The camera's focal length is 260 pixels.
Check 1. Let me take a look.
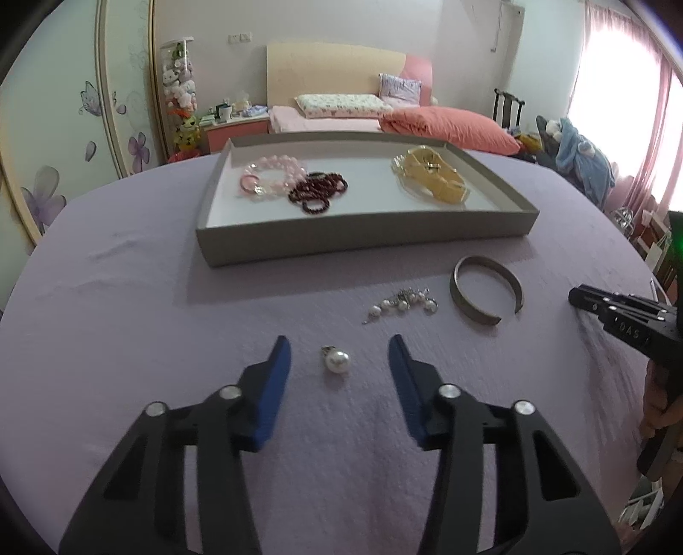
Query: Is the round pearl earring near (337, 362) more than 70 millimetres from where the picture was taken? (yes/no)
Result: Yes
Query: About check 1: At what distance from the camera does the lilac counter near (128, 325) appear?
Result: 137 millimetres
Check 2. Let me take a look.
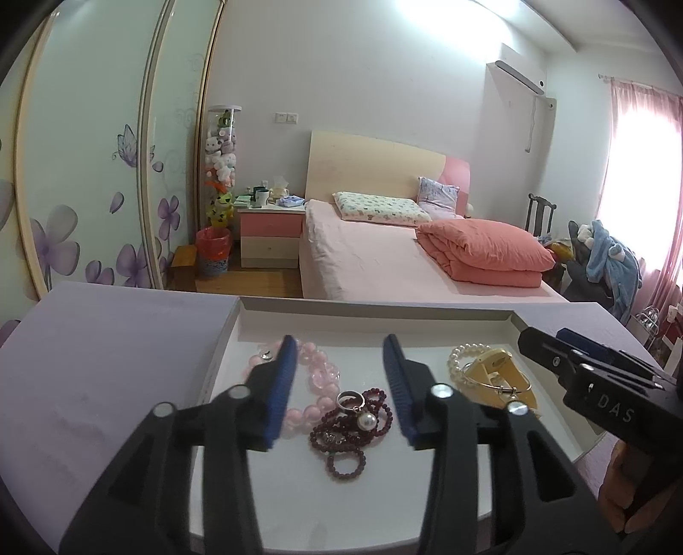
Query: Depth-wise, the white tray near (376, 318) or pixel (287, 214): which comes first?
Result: The white tray near (376, 318)
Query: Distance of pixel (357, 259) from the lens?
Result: 1209 millimetres
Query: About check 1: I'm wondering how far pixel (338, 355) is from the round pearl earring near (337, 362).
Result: 3 millimetres
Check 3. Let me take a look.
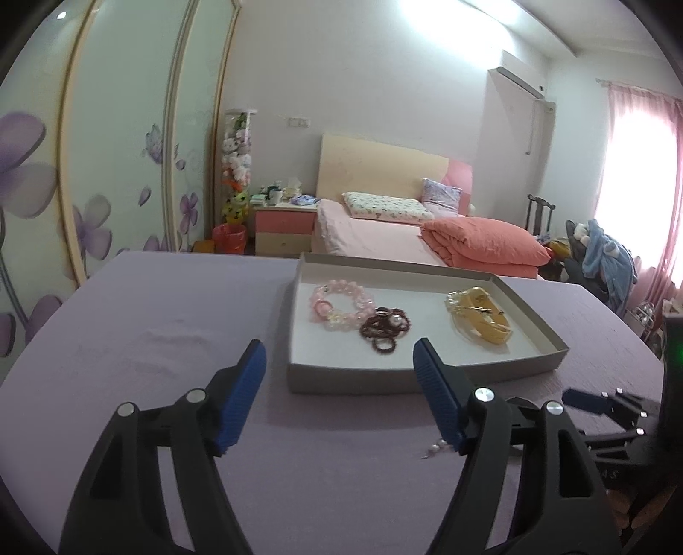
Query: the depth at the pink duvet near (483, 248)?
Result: 1183 millimetres
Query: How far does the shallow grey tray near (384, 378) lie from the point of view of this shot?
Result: 193 millimetres
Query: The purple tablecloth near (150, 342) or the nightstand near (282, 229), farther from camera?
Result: The nightstand
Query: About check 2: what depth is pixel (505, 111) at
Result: 1925 millimetres
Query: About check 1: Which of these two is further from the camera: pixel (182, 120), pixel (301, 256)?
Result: Pixel (182, 120)
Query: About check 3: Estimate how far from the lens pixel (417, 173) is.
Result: 2165 millimetres
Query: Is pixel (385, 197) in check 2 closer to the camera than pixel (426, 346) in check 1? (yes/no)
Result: No
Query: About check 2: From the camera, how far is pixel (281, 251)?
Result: 1875 millimetres
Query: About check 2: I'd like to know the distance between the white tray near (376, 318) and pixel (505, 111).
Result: 2978 millimetres
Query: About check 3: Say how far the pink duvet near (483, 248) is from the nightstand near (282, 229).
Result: 1392 millimetres
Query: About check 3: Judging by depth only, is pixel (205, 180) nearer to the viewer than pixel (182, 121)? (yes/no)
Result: No
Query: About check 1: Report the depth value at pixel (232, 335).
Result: 145 millimetres
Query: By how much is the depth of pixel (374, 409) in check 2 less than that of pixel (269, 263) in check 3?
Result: 217 millimetres
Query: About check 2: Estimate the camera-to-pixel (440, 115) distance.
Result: 1898 millimetres
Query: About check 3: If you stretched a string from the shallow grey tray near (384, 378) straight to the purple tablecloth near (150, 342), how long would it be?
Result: 229 millimetres
